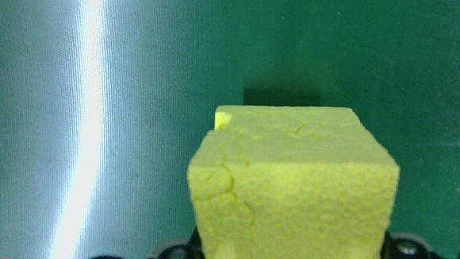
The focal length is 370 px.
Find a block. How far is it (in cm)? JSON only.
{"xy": [293, 191], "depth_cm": 10.8}
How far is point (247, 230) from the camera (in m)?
0.112
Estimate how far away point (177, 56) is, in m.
0.179
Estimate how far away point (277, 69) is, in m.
0.177
